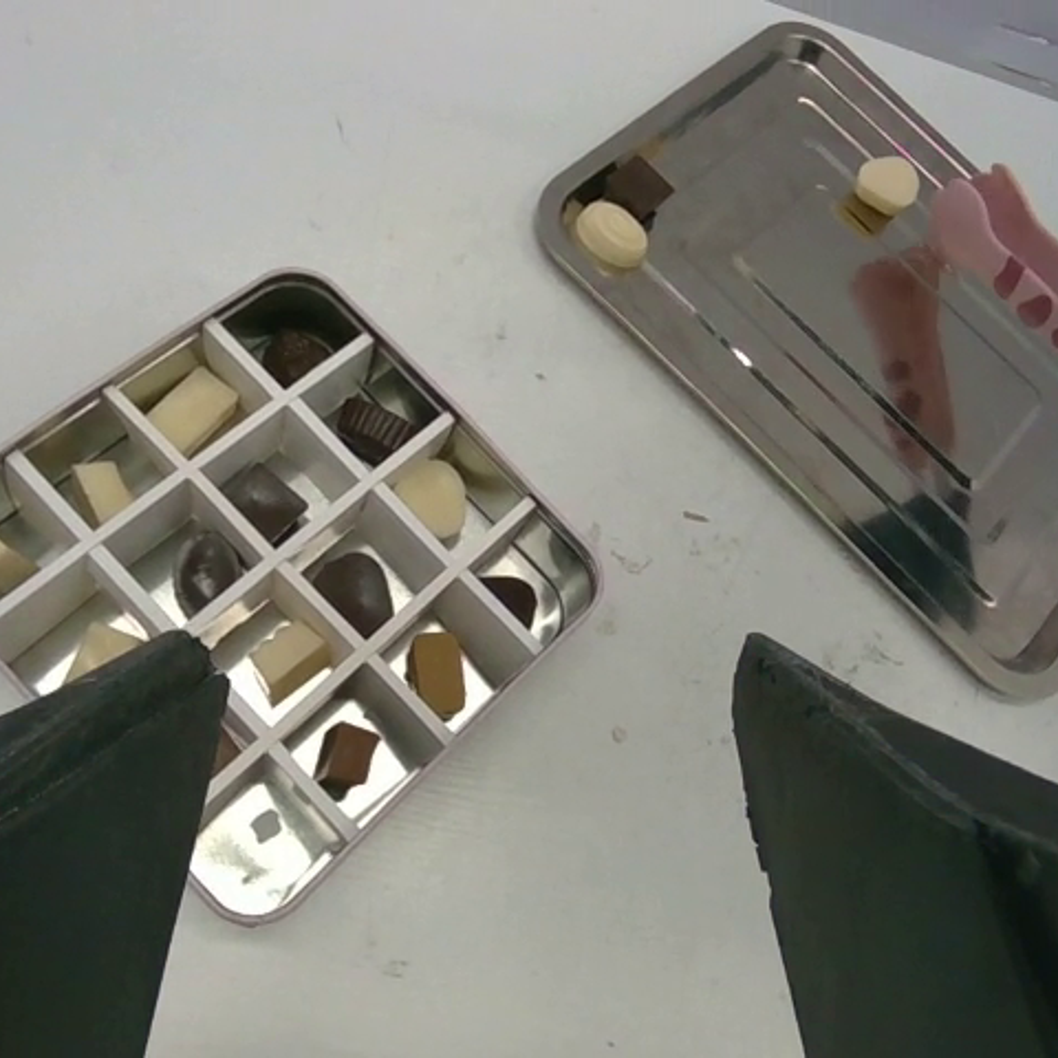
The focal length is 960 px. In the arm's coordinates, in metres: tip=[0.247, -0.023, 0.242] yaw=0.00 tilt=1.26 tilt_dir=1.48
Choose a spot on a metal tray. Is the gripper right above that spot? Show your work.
Metal tray: pixel (281, 827)
Going straight down, the gripper lands at: (345, 787)
Error right in the image: about -0.020 m
Error up in the image: about -0.012 m
Image right, in the arm's axes = (cos(yaw), sin(yaw)) = (cos(0.00), sin(0.00)) = (1.000, 0.000)
Image up, in the arm's axes = (-sin(yaw), cos(yaw)) = (0.000, 1.000)
Move = error right * image right + error up * image up = -0.020 * (1.000, 0.000) + (-0.012) * (0.000, 1.000) = (-0.020, -0.012) m
Target = tip + move = (0.247, -0.023) + (-0.020, -0.012) = (0.227, -0.035) m
Distance to move = sqrt((-0.020)^2 + (-0.012)^2) = 0.023 m
Lined up (within 0.02 m)? 0.023 >= 0.02, so no
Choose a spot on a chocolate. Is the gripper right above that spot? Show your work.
Chocolate: pixel (351, 583)
Going straight down, the gripper lands at: (345, 787)
Error right in the image: about -0.002 m
Error up in the image: about 0.076 m
Image right, in the arm's axes = (cos(yaw), sin(yaw)) = (cos(0.00), sin(0.00)) = (1.000, 0.000)
Image up, in the arm's axes = (-sin(yaw), cos(yaw)) = (0.000, 1.000)
Move = error right * image right + error up * image up = -0.002 * (1.000, 0.000) + 0.076 * (0.000, 1.000) = (-0.002, 0.076) m
Target = tip + move = (0.247, -0.023) + (-0.002, 0.076) = (0.245, 0.053) m
Distance to move = sqrt((-0.002)^2 + 0.076^2) = 0.076 m
Lined up (within 0.02 m)? 0.076 >= 0.02, so no
